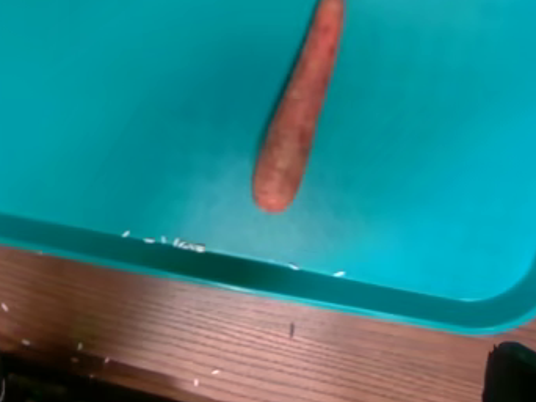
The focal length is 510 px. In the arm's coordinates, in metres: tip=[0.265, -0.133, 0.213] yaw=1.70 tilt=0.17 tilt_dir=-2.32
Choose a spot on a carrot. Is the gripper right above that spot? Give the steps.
Carrot: at (282, 159)
Where the gripper would land: (283, 133)
Gap right in the picture ~ 0.000 m
Gap up in the picture ~ -0.013 m
Picture right, in the arm's axes = (cos(yaw), sin(yaw)) = (cos(1.70), sin(1.70)) = (-0.129, 0.992)
Picture up, in the arm's axes = (-sin(yaw), cos(yaw)) = (-0.992, -0.129)
Move = gap right * picture right + gap up * picture up = 0.000 * (-0.129, 0.992) + (-0.013) * (-0.992, -0.129) = (0.013, 0.002) m
Goal = tip + move = (0.265, -0.133) + (0.013, 0.002) = (0.278, -0.131) m
Length of the move = sqrt(0.013**2 + 0.002**2) = 0.013 m
Lined up (within 0.02 m)? 0.013 < 0.02, so yes
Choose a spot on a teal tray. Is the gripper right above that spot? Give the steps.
Teal tray: at (102, 16)
Where the gripper would land: (283, 133)
Gap right in the picture ~ -0.105 m
Gap up in the picture ~ 0.058 m
Picture right, in the arm's axes = (cos(yaw), sin(yaw)) = (cos(1.70), sin(1.70)) = (-0.129, 0.992)
Picture up, in the arm's axes = (-sin(yaw), cos(yaw)) = (-0.992, -0.129)
Move = gap right * picture right + gap up * picture up = -0.105 * (-0.129, 0.992) + 0.058 * (-0.992, -0.129) = (-0.044, -0.112) m
Goal = tip + move = (0.265, -0.133) + (-0.044, -0.112) = (0.221, -0.245) m
Length of the move = sqrt((-0.044)**2 + (-0.112)**2) = 0.120 m
Lined up (within 0.02 m)? 0.120 >= 0.02, so no
